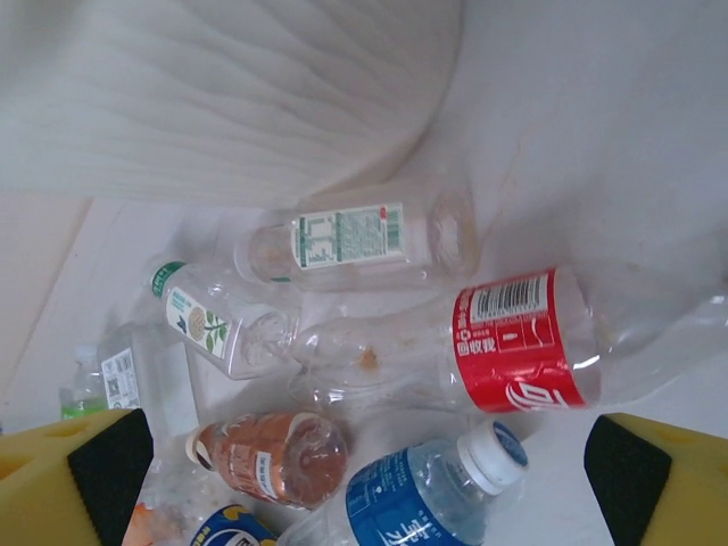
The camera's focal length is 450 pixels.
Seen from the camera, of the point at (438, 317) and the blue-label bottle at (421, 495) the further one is the point at (438, 317).
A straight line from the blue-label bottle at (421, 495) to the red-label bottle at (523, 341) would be 96 mm long.
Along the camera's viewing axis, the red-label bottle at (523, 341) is 179 mm out.
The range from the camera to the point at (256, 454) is 277 mm.
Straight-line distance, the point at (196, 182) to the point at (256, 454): 170 mm.
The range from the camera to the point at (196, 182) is 212 mm.
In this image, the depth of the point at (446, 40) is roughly 245 mm.
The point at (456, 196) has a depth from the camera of 260 mm.
